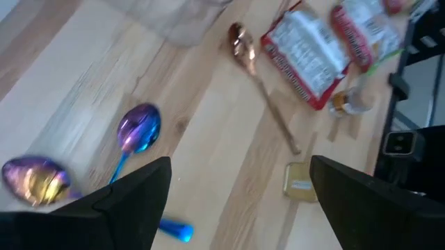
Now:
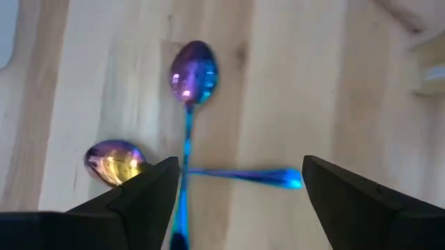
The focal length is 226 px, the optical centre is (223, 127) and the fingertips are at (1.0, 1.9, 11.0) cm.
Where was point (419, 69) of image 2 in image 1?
[289, 179]
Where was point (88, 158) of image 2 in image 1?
[4, 165]
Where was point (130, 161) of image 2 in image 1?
[51, 179]
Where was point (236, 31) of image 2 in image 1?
[182, 108]
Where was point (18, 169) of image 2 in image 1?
out of view
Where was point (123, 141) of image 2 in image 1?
[51, 161]
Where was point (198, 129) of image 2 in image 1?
[127, 170]
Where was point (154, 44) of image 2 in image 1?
[117, 92]
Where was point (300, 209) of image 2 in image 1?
out of view
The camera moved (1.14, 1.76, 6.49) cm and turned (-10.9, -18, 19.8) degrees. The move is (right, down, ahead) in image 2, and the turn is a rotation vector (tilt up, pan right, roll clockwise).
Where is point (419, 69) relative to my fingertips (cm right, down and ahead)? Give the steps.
Same point in image 1: (289, 179)
Lens distortion: small
Without the rotation = (289, 179) rotated by (10.9, 18, -19.8) degrees = (383, 98)
Disparity in x = 383 - 419 = -36 px
Pixels from centre = 383 - 223 = 160 px
Depth = (focal length · move right - pixels from centre · move ahead) / disparity = (226 · 1.14 - 160 · 6.49) / (-36) = (257.64 - 1038.4) / (-36) = -780.76 / (-36) = 21.7 cm
Right of the camera ≈ 19.0 cm
Down from the camera ≈ -5.6 cm
Offset = (right, down, depth) - fingertips = (19.0, -5.6, 21.7) - (1.0, 1.9, 11.0) = (18.0, -7.5, 10.7) cm
Is that point where the fingertips would close? no
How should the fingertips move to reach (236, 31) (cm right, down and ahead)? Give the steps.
Same point in image 1: (182, 108)
Lens distortion: small
Without the rotation = (182, 108) rotated by (10.9, 18, -19.8) degrees = (241, 68)
Disparity in y = 68 - 31 = 37 px
Pixels from centre = 68 - 127 = -59 px
Depth = (focal length · move down - pixels from centre · move ahead) / disparity = (226 · 1.76 - (-59) · 6.49) / 37 = (397.76 - (-382.91)) / 37 = 780.67 / 37 = 21.1 cm
Right of the camera = (x - centre x) · depth / focal length = (236 - 223) · 21.1 / 226 = 1.2 cm
Down from the camera = (y - centre y) · depth / focal length = (31 - 127) · 21.1 / 226 = -9.0 cm
Offset = (right, down, depth) - fingertips = (1.2, -9.0, 21.1) - (1.0, 1.9, 11.0) = (0.2, -10.9, 10.1) cm
Is that point where the fingertips would close? no
